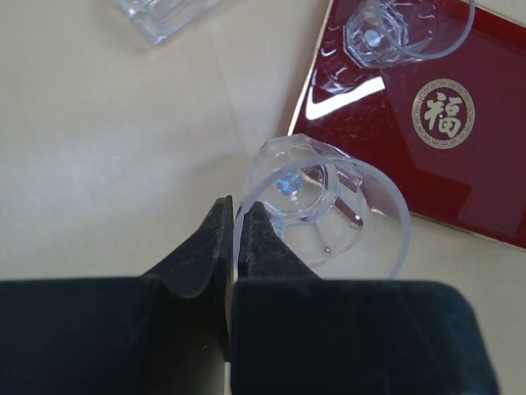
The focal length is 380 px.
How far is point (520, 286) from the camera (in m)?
0.323
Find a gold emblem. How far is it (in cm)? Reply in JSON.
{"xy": [444, 111], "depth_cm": 30.3}
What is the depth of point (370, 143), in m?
0.294
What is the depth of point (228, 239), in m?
0.102
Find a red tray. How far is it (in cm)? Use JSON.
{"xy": [483, 172], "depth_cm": 31.1}
